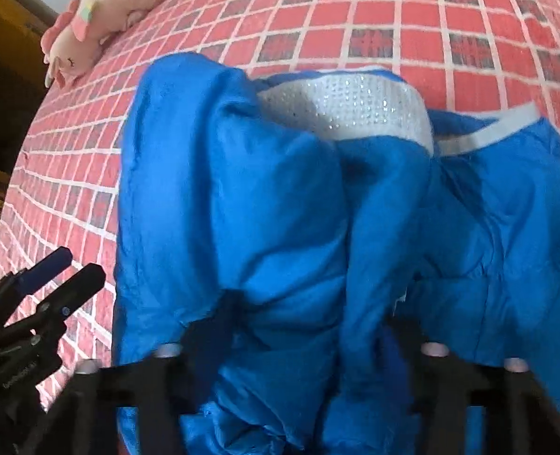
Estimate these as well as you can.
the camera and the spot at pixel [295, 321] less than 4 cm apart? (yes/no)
No.
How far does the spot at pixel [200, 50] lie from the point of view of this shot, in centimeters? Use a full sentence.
The camera sees the spot at pixel [200, 50] at a depth of 30.5 cm.
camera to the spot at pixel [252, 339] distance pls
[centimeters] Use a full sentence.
The spot at pixel [252, 339] has a depth from the camera of 10.7 cm.
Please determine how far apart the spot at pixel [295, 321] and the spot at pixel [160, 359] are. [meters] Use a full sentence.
In the real scene, the spot at pixel [295, 321] and the spot at pixel [160, 359] are separated by 0.053 m, point to point.
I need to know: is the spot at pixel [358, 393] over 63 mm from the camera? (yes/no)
Yes.
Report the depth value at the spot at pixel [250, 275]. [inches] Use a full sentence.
Looking through the camera, the spot at pixel [250, 275] is about 4.1 in away.
